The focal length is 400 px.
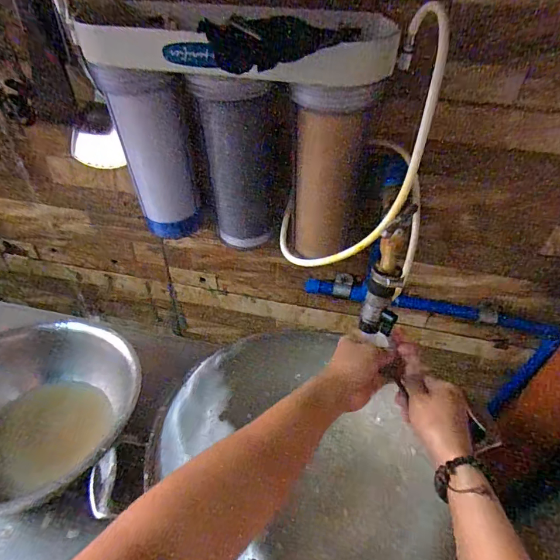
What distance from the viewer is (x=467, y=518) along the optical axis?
0.314 m

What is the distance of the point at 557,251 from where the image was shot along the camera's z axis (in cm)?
58.1

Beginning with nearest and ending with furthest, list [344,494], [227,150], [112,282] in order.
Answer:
[344,494]
[227,150]
[112,282]

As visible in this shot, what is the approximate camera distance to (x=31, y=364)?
0.573 metres

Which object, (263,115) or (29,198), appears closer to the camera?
(263,115)

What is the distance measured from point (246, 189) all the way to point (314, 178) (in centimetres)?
9.8

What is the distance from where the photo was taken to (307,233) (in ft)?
1.774

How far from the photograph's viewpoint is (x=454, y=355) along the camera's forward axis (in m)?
0.747

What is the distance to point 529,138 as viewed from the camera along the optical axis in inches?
21.10

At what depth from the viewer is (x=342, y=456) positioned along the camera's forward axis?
0.452 meters

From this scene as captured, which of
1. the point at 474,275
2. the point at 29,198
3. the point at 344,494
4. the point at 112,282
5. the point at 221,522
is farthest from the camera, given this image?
the point at 112,282

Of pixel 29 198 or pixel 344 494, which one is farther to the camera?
pixel 29 198

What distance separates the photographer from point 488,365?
0.714 meters

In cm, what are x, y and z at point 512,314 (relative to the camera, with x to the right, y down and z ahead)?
(37.8, 5.6, 65.1)

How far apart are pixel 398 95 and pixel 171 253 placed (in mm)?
482

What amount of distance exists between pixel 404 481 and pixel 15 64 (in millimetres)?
728

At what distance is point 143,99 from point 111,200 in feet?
0.910

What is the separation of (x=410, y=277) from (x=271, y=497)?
0.454 metres

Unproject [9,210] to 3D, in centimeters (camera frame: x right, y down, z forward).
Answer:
(-51.4, -13.2, 75.9)

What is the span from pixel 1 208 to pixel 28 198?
0.226 ft

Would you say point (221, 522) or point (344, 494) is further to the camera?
point (344, 494)

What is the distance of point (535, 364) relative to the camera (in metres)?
0.666

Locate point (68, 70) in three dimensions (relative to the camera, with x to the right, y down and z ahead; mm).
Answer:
(-280, -278, 529)
